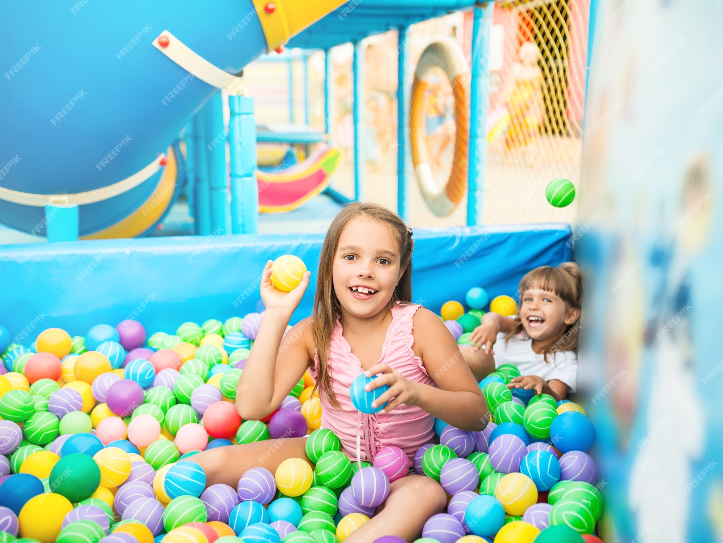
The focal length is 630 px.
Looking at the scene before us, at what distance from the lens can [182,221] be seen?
5449mm

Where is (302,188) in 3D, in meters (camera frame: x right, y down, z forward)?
(-0.55, -0.78, 5.95)

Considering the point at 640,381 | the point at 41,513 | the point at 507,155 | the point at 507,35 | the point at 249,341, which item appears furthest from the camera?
the point at 507,155

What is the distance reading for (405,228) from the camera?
146cm

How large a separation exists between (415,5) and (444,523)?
3053mm

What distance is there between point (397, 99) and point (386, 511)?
144 inches

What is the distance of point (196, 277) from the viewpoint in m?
2.26

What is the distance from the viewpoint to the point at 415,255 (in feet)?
7.84

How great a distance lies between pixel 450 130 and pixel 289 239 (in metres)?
4.18

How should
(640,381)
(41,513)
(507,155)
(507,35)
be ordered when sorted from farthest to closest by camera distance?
(507,155) → (507,35) → (41,513) → (640,381)

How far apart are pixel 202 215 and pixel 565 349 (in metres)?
2.59

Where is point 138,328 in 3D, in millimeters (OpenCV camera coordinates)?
(-765, 195, 2170)

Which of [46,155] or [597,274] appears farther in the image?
[46,155]

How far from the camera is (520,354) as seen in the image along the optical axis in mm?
2123

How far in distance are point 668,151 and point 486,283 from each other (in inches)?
67.6

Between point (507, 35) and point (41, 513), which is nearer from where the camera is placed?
point (41, 513)

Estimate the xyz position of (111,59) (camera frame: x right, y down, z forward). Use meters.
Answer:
(-0.88, -0.75, 2.23)

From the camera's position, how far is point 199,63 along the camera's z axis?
239 cm

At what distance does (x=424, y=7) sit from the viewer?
11.9 ft

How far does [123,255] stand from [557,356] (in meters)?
1.49

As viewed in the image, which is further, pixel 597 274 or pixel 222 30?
pixel 222 30

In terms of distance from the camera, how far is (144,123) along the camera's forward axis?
2.48 meters

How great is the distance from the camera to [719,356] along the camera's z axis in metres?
0.74
